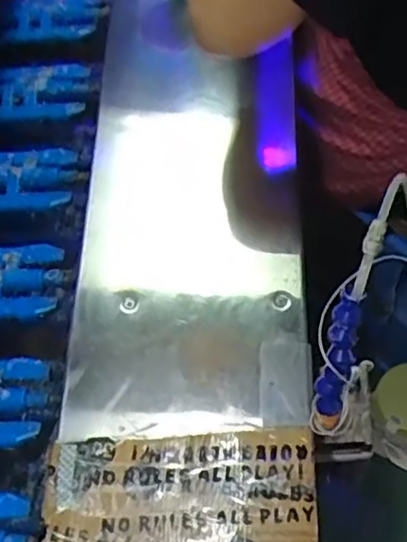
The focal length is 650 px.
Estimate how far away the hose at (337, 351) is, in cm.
56.7
